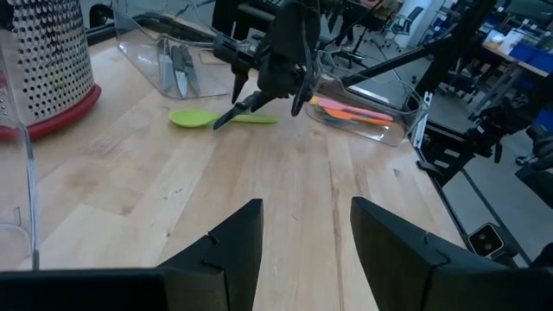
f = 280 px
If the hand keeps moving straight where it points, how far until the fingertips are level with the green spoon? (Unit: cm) 33.2
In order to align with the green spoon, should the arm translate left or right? left
